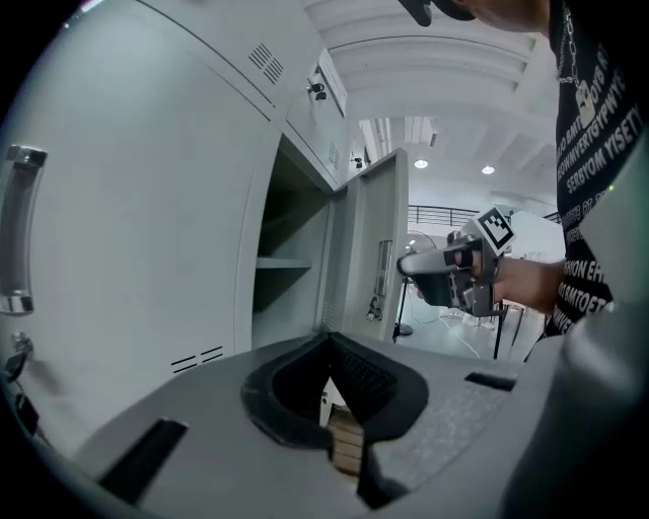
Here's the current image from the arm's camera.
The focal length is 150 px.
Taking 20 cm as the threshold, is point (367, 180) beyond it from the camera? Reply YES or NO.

YES

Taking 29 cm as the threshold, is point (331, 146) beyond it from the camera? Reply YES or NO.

YES

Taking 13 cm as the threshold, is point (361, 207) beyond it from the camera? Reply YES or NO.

YES

